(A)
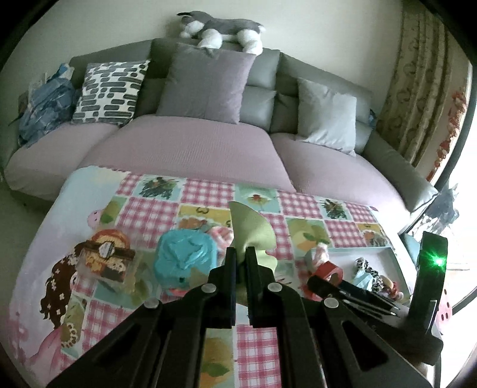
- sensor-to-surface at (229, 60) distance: 65 cm
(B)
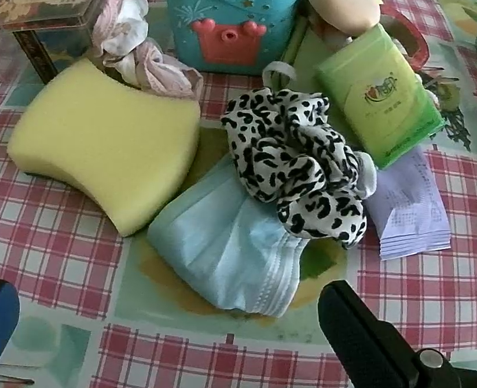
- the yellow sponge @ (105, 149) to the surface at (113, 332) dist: 9 cm
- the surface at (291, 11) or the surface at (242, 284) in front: the surface at (242, 284)
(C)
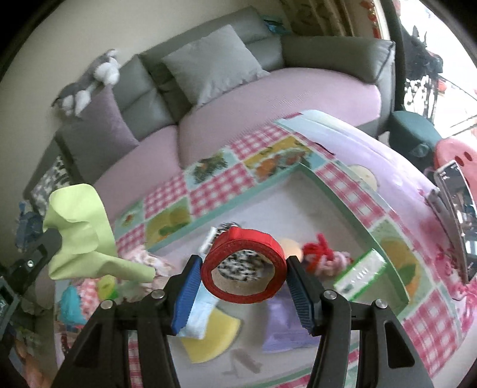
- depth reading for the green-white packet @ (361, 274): 11 cm
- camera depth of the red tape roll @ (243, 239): 11 cm
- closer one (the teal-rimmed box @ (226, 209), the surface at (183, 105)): the teal-rimmed box @ (226, 209)
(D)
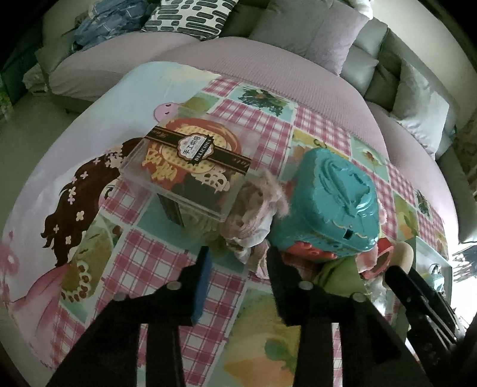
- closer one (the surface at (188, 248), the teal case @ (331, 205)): the teal case @ (331, 205)
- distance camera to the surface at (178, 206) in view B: 17 cm
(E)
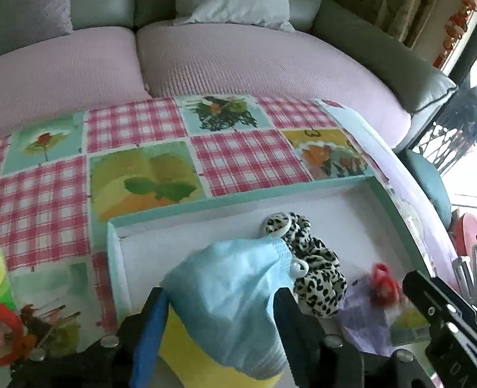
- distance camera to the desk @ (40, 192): 21 cm
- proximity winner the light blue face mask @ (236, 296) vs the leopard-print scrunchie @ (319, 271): the light blue face mask
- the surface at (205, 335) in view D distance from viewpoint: 13 cm
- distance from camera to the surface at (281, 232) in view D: 15 cm
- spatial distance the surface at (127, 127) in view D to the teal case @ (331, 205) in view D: 26 cm
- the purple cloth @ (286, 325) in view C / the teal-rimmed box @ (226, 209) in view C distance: 18 cm
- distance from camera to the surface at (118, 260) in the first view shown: 21 cm
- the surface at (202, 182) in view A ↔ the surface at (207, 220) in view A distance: 12 cm
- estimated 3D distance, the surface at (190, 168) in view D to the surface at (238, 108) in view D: 19 cm
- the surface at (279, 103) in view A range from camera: 91 cm
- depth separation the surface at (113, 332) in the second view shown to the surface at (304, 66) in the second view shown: 4 cm
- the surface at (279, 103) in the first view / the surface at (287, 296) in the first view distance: 107 cm
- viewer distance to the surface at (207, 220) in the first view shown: 38 cm
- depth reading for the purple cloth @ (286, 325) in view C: 15 cm
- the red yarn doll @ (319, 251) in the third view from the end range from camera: 18 cm
